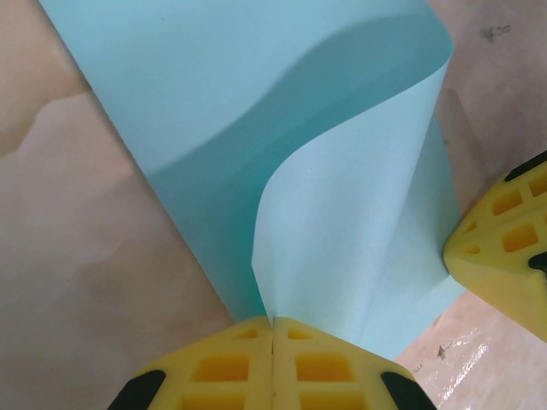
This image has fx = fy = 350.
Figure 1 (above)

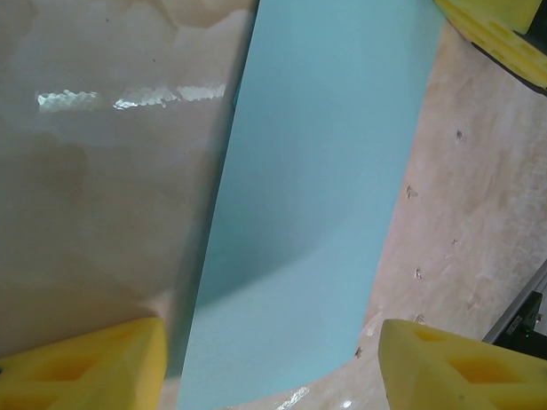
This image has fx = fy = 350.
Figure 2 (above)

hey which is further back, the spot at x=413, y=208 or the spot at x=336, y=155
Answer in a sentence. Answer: My answer is the spot at x=413, y=208.
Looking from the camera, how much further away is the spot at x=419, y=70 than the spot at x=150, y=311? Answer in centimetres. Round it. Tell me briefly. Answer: Approximately 6 centimeters.
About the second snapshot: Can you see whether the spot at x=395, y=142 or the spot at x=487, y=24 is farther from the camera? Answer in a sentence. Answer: The spot at x=395, y=142, it's more distant.
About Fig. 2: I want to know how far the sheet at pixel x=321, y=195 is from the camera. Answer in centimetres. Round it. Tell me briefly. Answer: Approximately 12 centimeters.
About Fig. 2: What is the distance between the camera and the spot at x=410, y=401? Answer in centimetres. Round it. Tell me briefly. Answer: 7 centimeters from the camera.
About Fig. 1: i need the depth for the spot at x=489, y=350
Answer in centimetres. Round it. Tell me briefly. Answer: About 16 centimeters from the camera.
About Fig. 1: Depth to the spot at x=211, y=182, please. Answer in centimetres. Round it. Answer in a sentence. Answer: It's 9 centimeters away.
